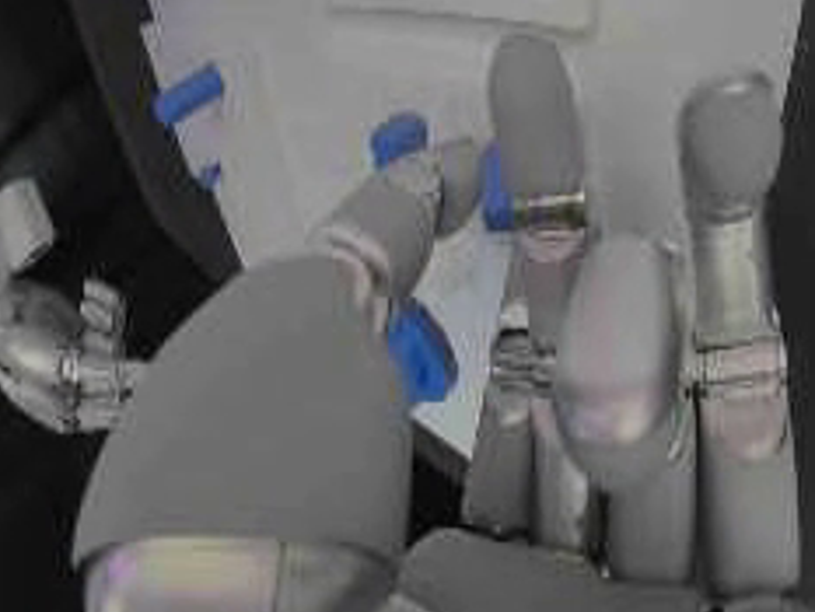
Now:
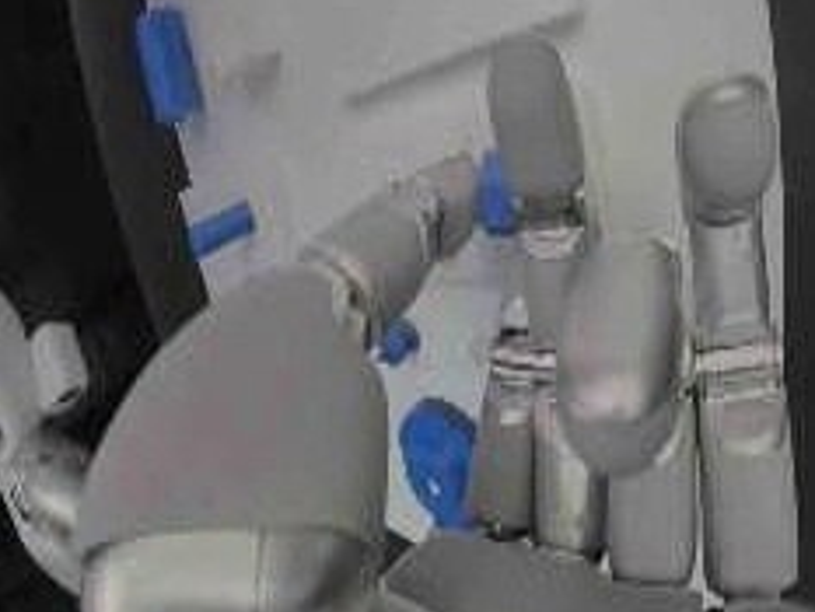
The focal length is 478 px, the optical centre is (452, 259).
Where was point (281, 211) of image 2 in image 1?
[256, 93]
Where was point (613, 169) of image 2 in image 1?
[597, 176]
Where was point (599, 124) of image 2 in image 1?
[592, 133]
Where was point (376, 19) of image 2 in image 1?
out of view
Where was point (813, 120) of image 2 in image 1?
[798, 211]
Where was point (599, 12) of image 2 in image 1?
[614, 28]
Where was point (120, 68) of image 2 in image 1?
out of view
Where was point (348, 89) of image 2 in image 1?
out of view
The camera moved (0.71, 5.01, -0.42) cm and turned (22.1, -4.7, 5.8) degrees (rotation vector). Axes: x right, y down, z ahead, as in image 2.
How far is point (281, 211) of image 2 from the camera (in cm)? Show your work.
Match in image 1: (256, 93)
Lens distortion: too large to triangulate
Depth by eye ≈ 25.0 cm
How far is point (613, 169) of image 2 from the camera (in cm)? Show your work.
Match in image 1: (597, 176)
Lens distortion: too large to triangulate
Depth by eye ≈ 13.8 cm
